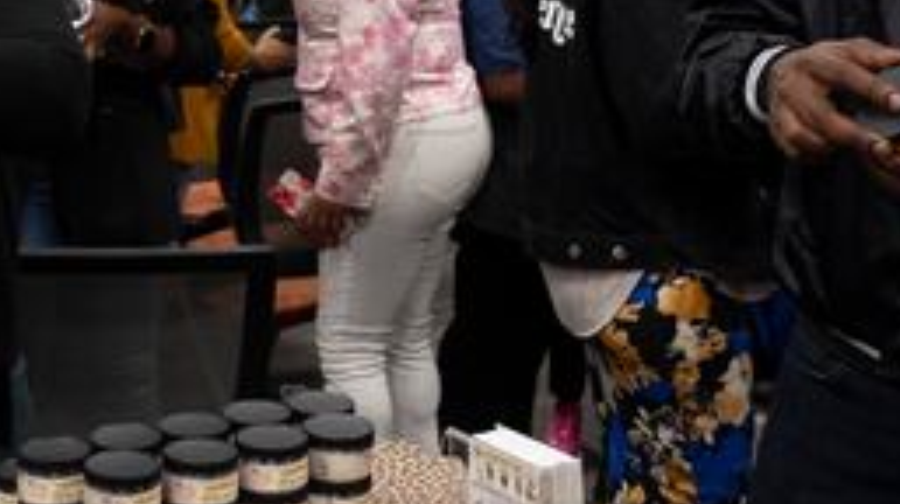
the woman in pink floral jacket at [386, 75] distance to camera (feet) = 10.8
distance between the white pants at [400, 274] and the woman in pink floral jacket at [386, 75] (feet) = 1.2
